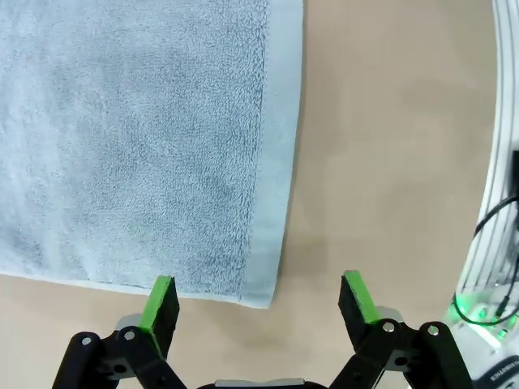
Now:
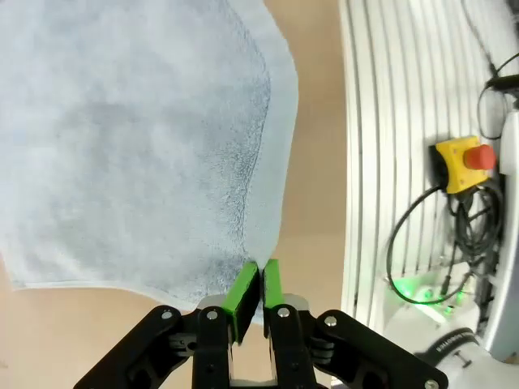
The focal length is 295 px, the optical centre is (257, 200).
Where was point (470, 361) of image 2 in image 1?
out of view
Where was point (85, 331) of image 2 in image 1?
hidden
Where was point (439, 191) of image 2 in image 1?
[514, 203]
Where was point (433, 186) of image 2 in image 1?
[509, 197]
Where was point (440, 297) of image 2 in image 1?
[495, 318]
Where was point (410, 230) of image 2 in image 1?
[481, 241]
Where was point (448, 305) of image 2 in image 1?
[501, 328]
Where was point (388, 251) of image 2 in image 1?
hidden
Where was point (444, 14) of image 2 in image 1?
out of view
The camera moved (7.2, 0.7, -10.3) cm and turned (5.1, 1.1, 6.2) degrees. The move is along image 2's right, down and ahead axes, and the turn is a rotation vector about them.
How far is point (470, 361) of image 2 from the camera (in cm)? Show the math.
In image 1: out of view, so can't triangulate
Estimated depth ≈ 29.1 cm
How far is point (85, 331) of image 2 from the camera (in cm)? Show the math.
In image 1: hidden, so can't triangulate
Estimated depth ≈ 27.7 cm
